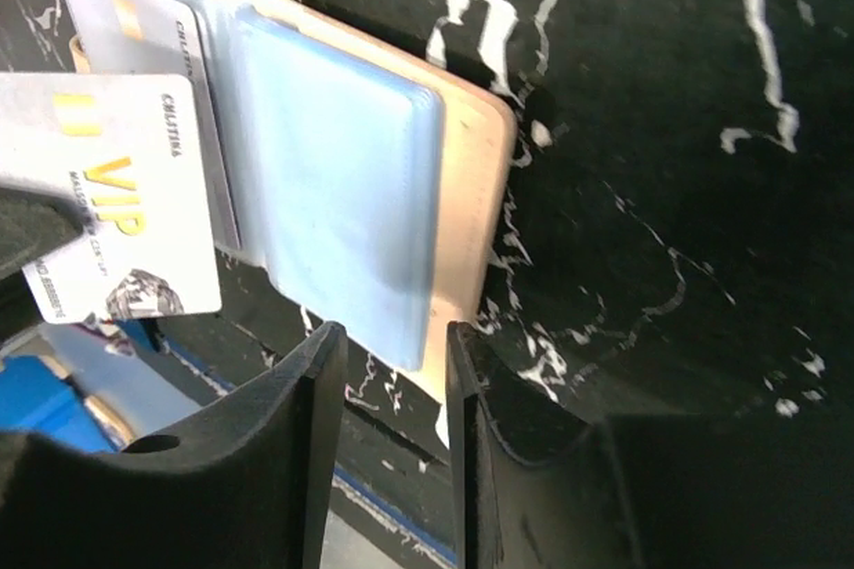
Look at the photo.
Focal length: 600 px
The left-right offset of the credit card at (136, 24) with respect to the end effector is 7 centimeters to the left.
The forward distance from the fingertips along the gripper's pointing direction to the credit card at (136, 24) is 7 centimeters.
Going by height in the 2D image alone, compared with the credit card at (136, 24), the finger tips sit lower.
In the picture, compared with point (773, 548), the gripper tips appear higher.
